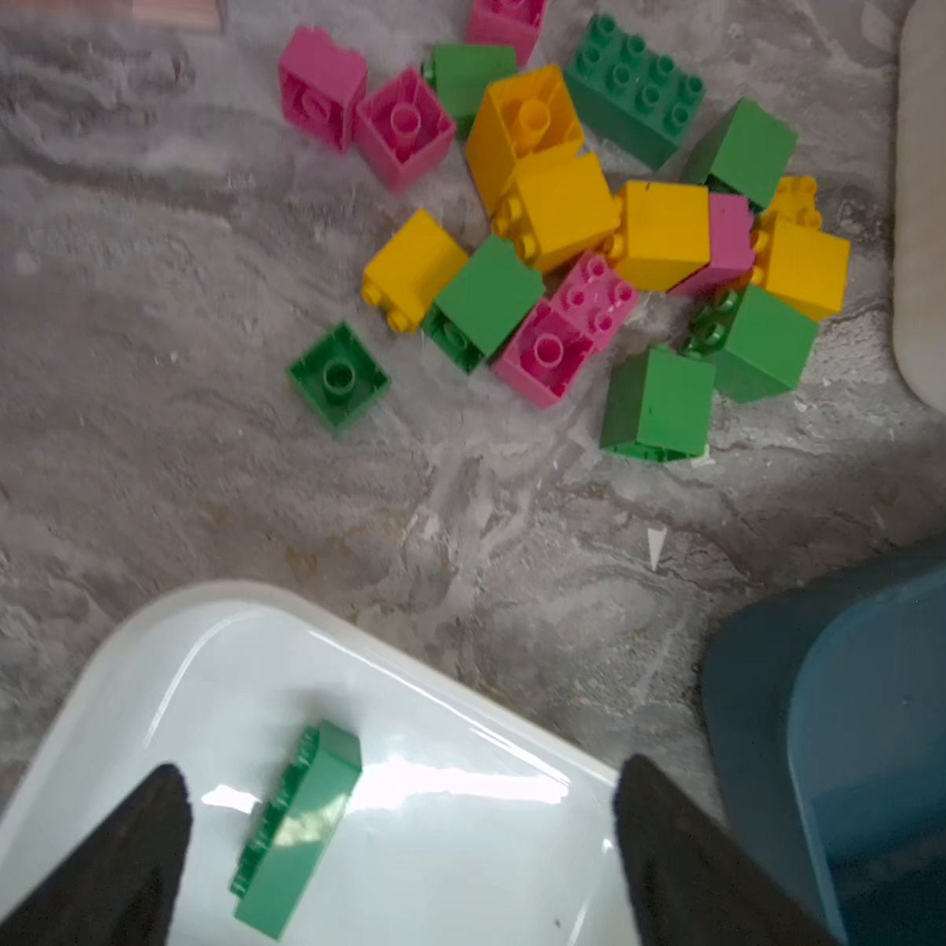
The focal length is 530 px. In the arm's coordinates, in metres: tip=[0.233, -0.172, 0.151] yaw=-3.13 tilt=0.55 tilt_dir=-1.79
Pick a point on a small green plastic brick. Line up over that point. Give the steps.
Small green plastic brick: at (339, 376)
Going straight down, the gripper lands at: (351, 634)
Gap right in the image ~ -0.006 m
Gap up in the image ~ 0.104 m
Image right, in the arm's axes = (cos(yaw), sin(yaw)) = (cos(-3.13), sin(-3.13)) = (-1.000, -0.012)
Image up, in the arm's axes = (-sin(yaw), cos(yaw)) = (0.012, -1.000)
Move = gap right * image right + gap up * image up = -0.006 * (-1.000, -0.012) + 0.104 * (0.012, -1.000) = (0.007, -0.104) m
New position = tip + move = (0.233, -0.172) + (0.007, -0.104) = (0.240, -0.276) m
Length of the move = sqrt(0.007**2 + (-0.104)**2) = 0.104 m
Already lined up (within 0.02 m)? 0.104 >= 0.02, so no
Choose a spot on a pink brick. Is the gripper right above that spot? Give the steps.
Pink brick: at (323, 73)
Going straight down, the gripper lands at: (351, 634)
Gap right in the image ~ -0.012 m
Gap up in the image ~ 0.217 m
Image right, in the arm's axes = (cos(yaw), sin(yaw)) = (cos(-3.13), sin(-3.13)) = (-1.000, -0.012)
Image up, in the arm's axes = (-sin(yaw), cos(yaw)) = (0.012, -1.000)
Move = gap right * image right + gap up * image up = -0.012 * (-1.000, -0.012) + 0.217 * (0.012, -1.000) = (0.015, -0.217) m
New position = tip + move = (0.233, -0.172) + (0.015, -0.217) = (0.248, -0.389) m
Length of the move = sqrt(0.015**2 + (-0.217)**2) = 0.218 m
Lined up (within 0.02 m)? 0.218 >= 0.02, so no
